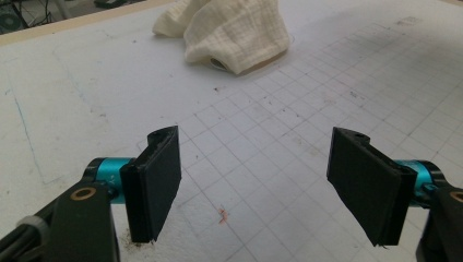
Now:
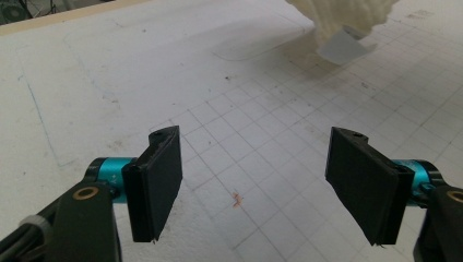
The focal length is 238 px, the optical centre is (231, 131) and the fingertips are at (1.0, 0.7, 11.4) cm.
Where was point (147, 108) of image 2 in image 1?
[135, 122]
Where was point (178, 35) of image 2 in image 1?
[168, 45]
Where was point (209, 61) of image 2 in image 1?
[198, 72]
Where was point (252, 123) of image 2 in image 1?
[240, 136]
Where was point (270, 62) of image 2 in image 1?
[259, 73]
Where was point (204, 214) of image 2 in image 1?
[190, 231]
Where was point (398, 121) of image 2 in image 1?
[386, 130]
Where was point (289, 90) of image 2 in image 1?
[278, 100]
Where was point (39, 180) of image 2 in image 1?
[23, 199]
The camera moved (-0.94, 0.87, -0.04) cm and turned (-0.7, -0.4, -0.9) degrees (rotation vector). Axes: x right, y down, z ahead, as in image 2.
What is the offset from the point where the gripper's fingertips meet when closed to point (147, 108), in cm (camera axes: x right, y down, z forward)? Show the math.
In image 1: (135, 122)
Lens distortion: small
Without the rotation = (135, 122) rotated by (0.7, 0.4, 0.9) degrees = (137, 118)
Parallax in x = 137 - 147 = -10 px
Pixels from centre = 137 - 231 = -94 px
Depth = (focal length * move right - pixels from centre * move ahead) / parallax = (238 * (-0.94) - (-94) * (-0.04)) / (-10) = (-223.72 - 3.76) / (-10) = -227.48 / (-10) = 22.7 cm
Right of the camera = (x - centre x) * depth / focal length = (147 - 231) * 22.7 / 238 = -8.0 cm
Down from the camera = (y - centre y) * depth / focal length = (108 - 131) * 22.7 / 238 = -2.2 cm
From the fingertips = (right, down, depth) - fingertips = (-8.0, -2.2, 22.7) - (1.0, 0.7, 11.4) = (-9.0, -2.9, 11.3) cm
Between the fingers? no
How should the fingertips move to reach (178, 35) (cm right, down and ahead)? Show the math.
In image 1: (168, 45)
Lens distortion: small
Without the rotation = (168, 45) rotated by (0.7, 0.4, 0.9) degrees = (171, 41)
Parallax in x = 171 - 178 = -7 px, too small to triangulate
Estimated depth: about 31.5 cm
Right of the camera = (x - centre x) * depth / focal length = (178 - 231) * 31.5 / 238 = -7.0 cm
Down from the camera = (y - centre y) * depth / focal length = (35 - 131) * 31.5 / 238 = -12.7 cm
From the fingertips = (right, down, depth) - fingertips = (-7.0, -12.7, 31.5) - (1.0, 0.7, 11.4) = (-8.0, -13.4, 20.1) cm
Between the fingers? no
